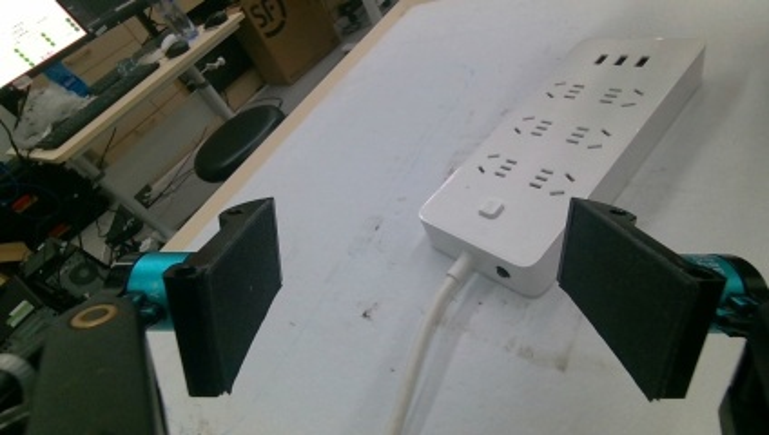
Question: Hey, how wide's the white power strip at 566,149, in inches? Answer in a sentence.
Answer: The white power strip at 566,149 measures 3.5 inches across.

